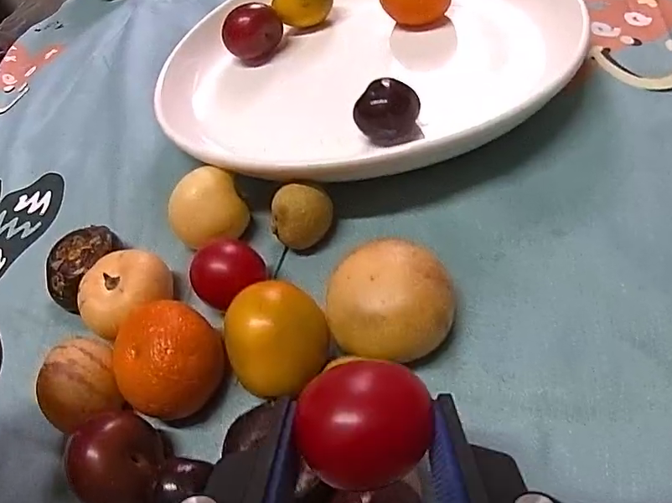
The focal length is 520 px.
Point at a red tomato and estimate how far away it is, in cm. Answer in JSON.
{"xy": [363, 426], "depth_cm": 10.4}
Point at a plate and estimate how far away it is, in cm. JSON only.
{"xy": [551, 70], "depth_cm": 22.3}
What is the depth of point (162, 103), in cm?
26.4
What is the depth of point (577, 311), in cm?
17.8
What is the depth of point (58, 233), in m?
0.276
